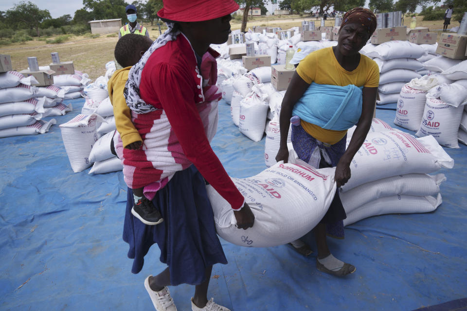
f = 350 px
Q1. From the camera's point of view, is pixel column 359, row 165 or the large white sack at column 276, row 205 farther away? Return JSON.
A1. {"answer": "pixel column 359, row 165"}

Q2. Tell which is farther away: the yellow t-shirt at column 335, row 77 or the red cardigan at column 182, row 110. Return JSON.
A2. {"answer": "yellow t-shirt"}

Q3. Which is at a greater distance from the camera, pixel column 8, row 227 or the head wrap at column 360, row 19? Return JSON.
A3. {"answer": "pixel column 8, row 227"}

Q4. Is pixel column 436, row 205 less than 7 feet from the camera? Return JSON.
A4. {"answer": false}

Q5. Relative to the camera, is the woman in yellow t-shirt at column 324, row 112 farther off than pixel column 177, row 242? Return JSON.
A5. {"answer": true}

